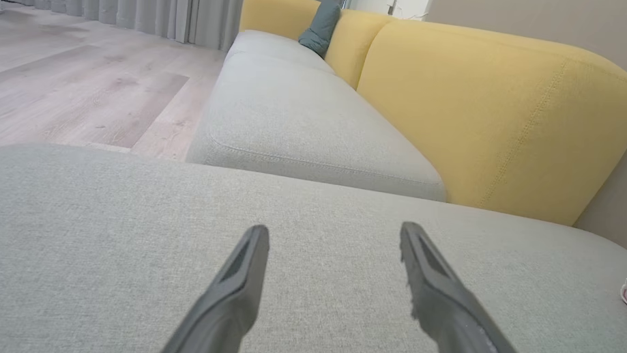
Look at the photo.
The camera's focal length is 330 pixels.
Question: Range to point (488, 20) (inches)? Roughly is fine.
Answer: That's 51in.

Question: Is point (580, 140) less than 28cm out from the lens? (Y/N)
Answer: N

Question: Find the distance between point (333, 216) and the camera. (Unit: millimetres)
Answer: 393mm, roughly.

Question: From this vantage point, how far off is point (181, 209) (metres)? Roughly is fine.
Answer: I'd say 0.34m.

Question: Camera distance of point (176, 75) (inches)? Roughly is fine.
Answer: 90in.

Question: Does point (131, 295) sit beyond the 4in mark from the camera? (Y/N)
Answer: Y

